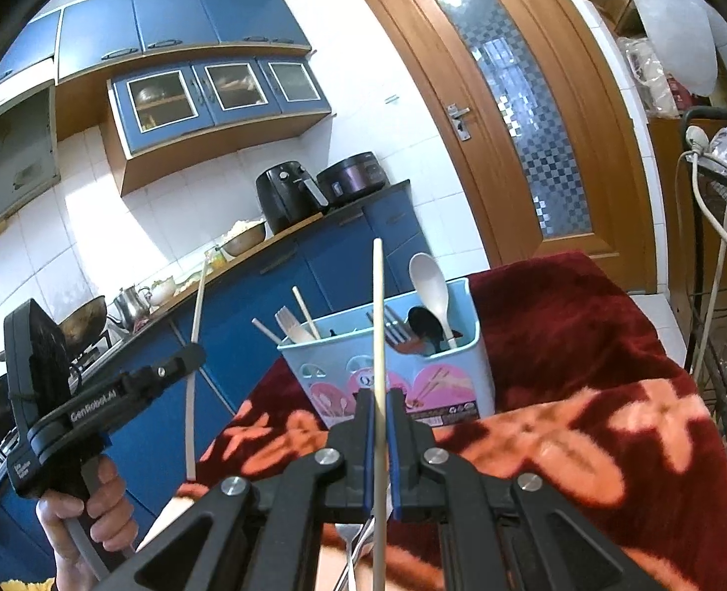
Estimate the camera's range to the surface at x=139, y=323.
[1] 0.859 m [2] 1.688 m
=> 1
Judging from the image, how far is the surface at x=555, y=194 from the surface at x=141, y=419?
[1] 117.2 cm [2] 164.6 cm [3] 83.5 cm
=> 2
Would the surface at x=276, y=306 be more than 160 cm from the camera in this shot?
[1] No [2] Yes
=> 1
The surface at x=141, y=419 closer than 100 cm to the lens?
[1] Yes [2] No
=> 1
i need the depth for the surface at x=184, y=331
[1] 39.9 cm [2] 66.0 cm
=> 2
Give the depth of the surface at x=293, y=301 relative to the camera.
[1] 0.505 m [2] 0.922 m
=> 2
